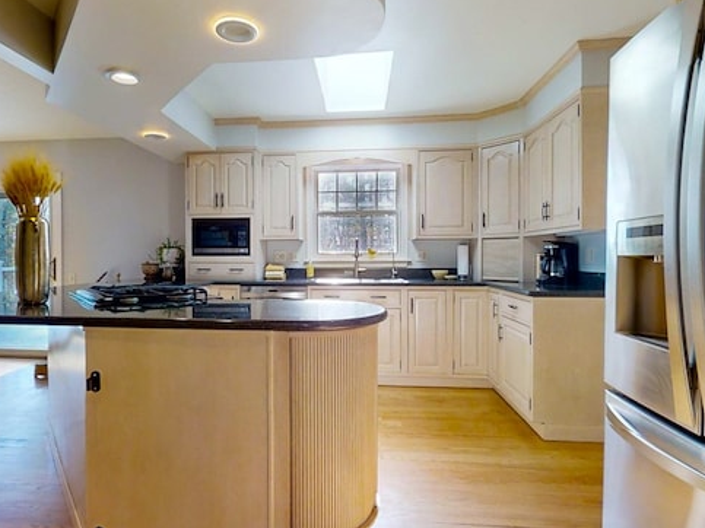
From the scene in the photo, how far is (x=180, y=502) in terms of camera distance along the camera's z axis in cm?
154

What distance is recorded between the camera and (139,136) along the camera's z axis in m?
3.46

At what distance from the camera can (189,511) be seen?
5.06 ft

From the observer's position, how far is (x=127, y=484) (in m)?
1.55

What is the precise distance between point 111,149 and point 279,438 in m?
4.16

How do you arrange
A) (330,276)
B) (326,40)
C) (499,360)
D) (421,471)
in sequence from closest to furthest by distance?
(326,40) < (421,471) < (499,360) < (330,276)

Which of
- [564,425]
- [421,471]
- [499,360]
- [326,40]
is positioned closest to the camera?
[326,40]

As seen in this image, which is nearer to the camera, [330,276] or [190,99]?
[190,99]

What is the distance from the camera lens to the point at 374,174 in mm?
4419

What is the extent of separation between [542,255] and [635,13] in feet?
5.44

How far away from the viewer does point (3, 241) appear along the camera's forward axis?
4.44 m

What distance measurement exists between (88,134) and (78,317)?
3672 mm

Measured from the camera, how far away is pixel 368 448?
174 centimetres

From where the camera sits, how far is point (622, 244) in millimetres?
1147

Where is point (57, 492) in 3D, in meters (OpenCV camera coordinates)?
(-1.48, 1.14, 2.03)

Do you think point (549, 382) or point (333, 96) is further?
point (333, 96)

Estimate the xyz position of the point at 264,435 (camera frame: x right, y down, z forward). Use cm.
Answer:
(-32, 62, 153)

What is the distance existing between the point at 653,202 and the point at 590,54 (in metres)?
2.30

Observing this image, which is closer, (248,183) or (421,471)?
(421,471)

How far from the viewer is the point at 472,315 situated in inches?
150

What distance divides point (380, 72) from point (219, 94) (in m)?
1.30

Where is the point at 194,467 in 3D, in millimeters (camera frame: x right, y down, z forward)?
(-583, 749, 1535)

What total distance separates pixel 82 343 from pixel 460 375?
3081 mm
